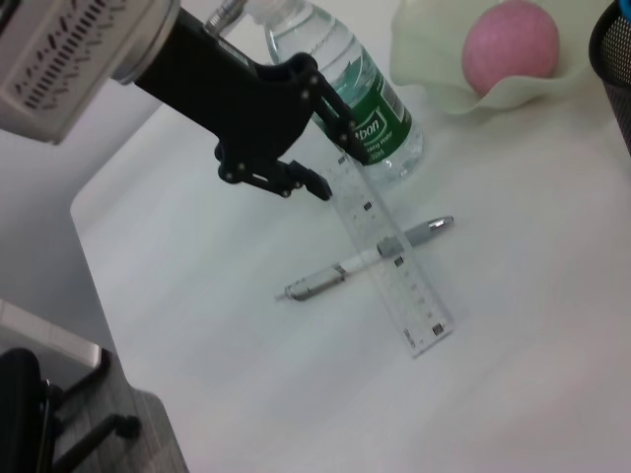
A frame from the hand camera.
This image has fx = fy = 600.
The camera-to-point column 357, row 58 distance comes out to 40.1 cm.
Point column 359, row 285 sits 42.6 cm from the camera.
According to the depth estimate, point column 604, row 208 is 34.8 cm from the camera.
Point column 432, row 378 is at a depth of 35.2 cm.
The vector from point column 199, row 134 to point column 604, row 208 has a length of 48.0 cm.
